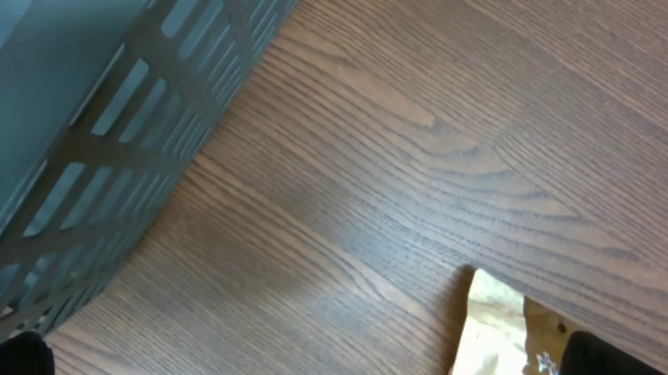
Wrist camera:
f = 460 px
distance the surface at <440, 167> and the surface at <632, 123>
Approx. 15 centimetres
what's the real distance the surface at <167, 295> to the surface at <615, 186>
Approx. 35 centimetres
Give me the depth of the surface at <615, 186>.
Approx. 36 centimetres
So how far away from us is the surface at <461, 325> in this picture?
Approx. 34 centimetres
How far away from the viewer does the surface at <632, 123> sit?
Approx. 36 centimetres
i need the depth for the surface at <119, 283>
Approx. 33 centimetres
